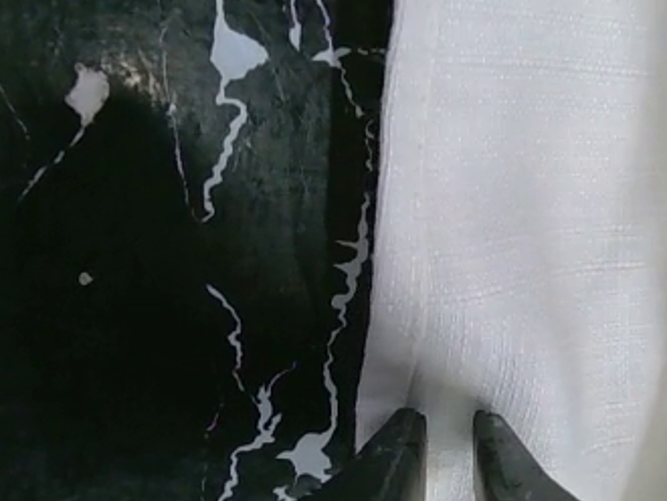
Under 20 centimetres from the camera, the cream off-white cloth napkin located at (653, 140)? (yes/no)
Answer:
Yes
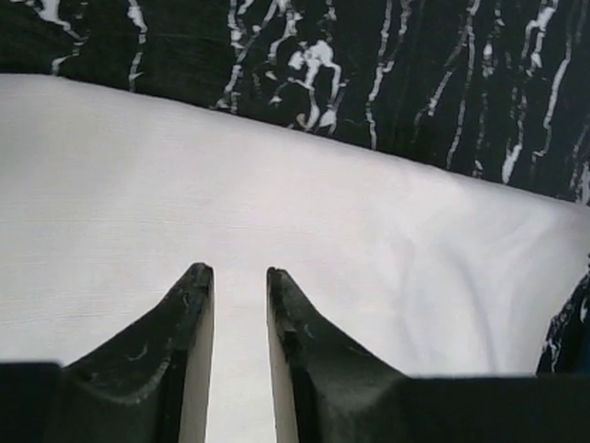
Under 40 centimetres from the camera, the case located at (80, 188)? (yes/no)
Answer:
Yes
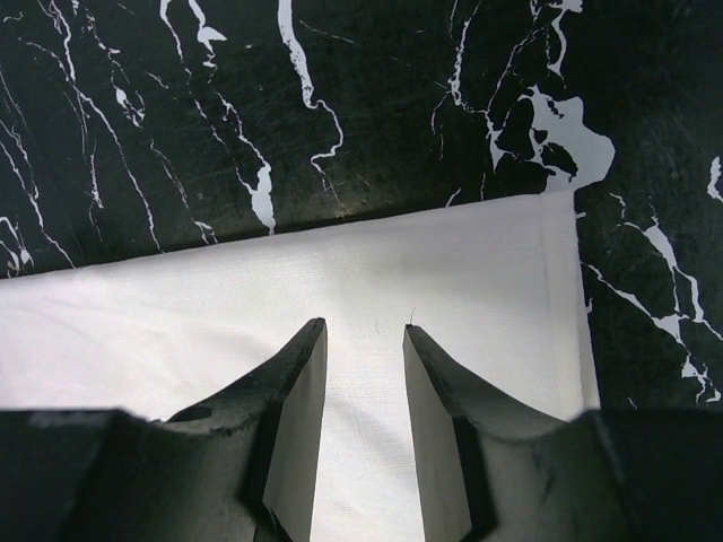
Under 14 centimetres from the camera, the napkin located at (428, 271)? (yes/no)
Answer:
No
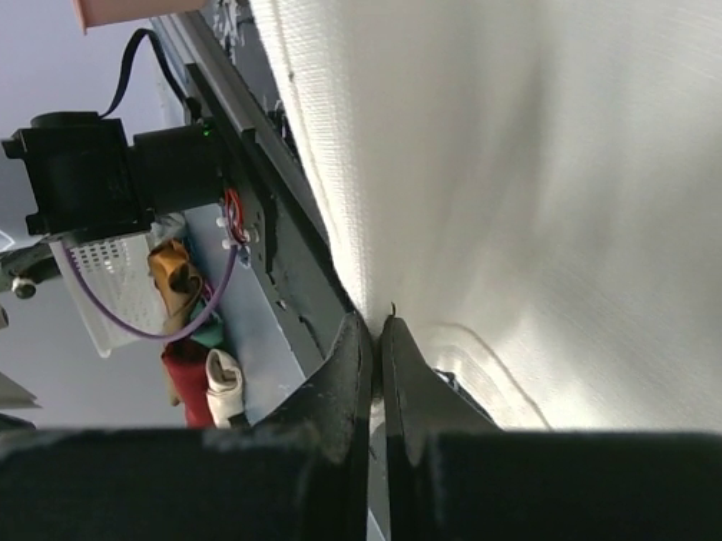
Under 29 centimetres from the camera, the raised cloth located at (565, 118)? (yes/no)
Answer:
Yes
